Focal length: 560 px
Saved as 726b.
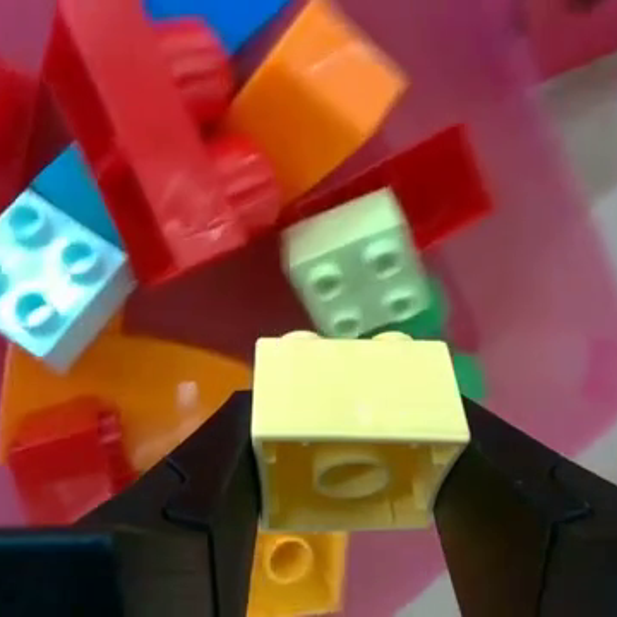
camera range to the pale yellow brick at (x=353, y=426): 81 mm
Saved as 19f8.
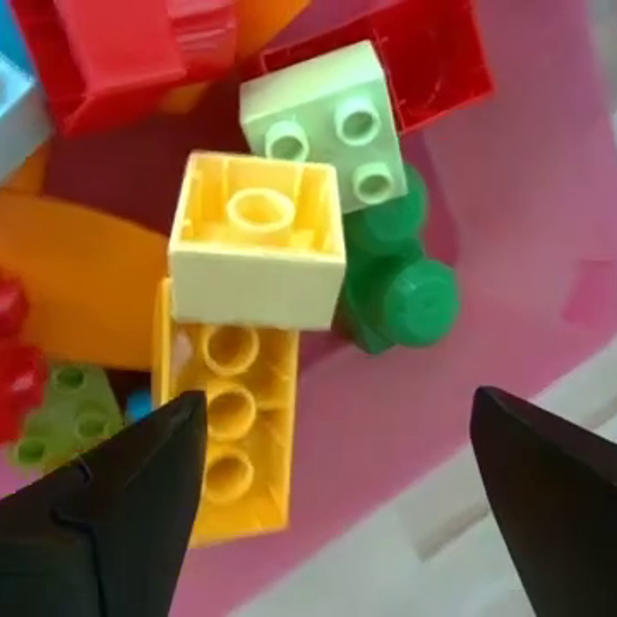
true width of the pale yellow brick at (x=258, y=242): 32 mm
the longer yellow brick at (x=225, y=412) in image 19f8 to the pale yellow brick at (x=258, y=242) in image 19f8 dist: 48 mm
